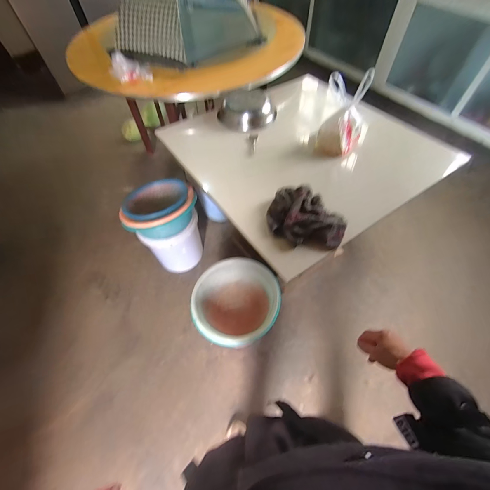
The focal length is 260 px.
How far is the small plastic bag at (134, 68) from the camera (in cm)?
103.3
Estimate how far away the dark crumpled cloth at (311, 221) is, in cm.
68.4
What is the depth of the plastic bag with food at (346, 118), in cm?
84.2
